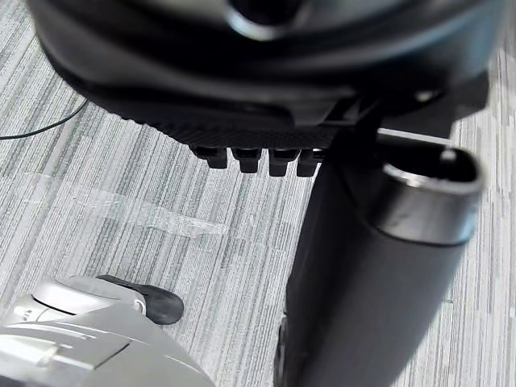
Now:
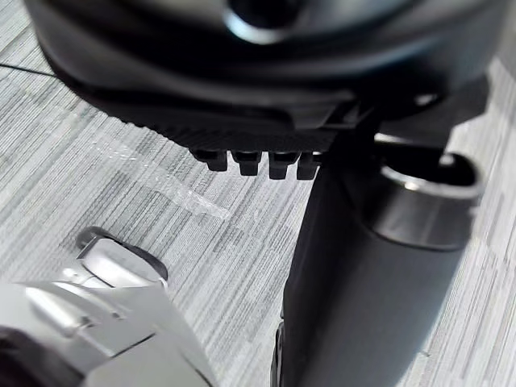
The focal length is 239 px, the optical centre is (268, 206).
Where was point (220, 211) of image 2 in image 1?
[216, 227]
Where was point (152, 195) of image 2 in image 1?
[146, 232]
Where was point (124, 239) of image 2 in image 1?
[132, 282]
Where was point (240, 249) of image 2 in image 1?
[246, 258]
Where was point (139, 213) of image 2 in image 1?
[138, 253]
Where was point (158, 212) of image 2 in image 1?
[157, 246]
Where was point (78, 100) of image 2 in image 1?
[46, 159]
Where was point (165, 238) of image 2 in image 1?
[171, 269]
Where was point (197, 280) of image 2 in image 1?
[214, 300]
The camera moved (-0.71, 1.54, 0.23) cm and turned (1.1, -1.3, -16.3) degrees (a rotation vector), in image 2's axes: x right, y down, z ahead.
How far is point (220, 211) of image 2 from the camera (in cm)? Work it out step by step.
Same point in image 1: (216, 227)
Lens distortion: small
With the camera's turn undone = (216, 227) rotated by (-1.1, 1.3, 16.3) degrees = (217, 217)
Shift in y = 217 - 211 = 6 px, too small to triangulate
Depth by eye: about 59.6 cm
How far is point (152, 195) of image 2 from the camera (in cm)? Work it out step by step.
Same point in image 1: (146, 232)
Lens distortion: small
With the camera's turn undone = (146, 232) rotated by (-1.1, 1.3, 16.3) degrees = (150, 202)
Shift in y = 202 - 195 = 7 px, too small to triangulate
Depth by eye: about 55.2 cm
